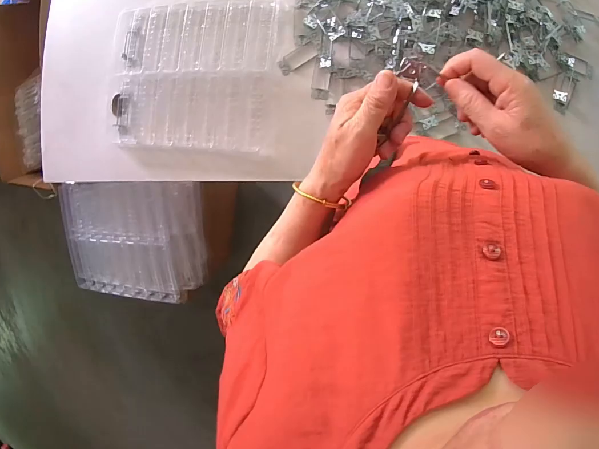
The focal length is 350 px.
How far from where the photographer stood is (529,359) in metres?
0.153

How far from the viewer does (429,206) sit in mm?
224

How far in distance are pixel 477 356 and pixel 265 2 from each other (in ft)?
2.366

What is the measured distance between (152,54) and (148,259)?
528 mm

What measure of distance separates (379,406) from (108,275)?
3.353ft

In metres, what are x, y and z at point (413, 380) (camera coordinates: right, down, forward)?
(0.060, 0.089, 0.175)

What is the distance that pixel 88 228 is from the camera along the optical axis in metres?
0.938

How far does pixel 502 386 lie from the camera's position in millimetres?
154

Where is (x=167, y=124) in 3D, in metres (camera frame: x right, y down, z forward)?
(-0.304, -0.218, 0.734)

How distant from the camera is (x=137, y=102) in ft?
2.400

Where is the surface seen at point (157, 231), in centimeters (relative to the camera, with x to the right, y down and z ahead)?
(-37.5, 2.4, 86.9)

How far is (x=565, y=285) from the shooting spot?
0.169m

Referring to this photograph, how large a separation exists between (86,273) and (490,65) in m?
1.160

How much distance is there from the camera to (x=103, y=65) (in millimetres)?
722

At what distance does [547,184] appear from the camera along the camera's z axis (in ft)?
0.713

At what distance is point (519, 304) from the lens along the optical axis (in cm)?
17.5

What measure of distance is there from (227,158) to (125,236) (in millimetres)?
418
